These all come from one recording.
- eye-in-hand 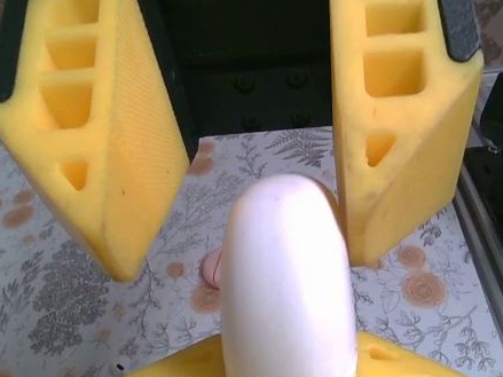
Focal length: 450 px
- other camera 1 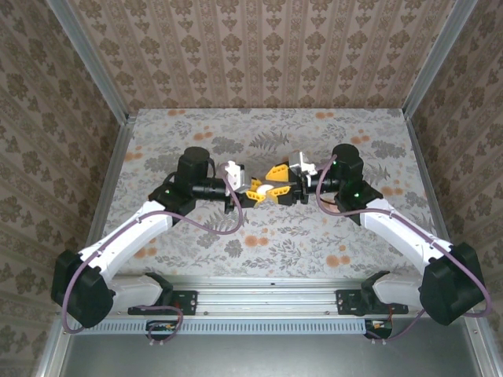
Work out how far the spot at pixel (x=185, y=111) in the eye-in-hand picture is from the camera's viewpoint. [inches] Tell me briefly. Its depth is about 5.4 inches.
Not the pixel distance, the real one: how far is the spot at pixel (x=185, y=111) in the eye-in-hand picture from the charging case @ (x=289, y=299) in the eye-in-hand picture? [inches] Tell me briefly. roughly 3.5 inches
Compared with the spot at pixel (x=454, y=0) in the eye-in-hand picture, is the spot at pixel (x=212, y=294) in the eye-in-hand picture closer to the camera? no
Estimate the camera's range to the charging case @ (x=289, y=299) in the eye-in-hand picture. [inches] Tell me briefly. About 2.4 inches from the camera.
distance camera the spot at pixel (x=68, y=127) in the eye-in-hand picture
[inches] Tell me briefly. That's 3.5 inches.
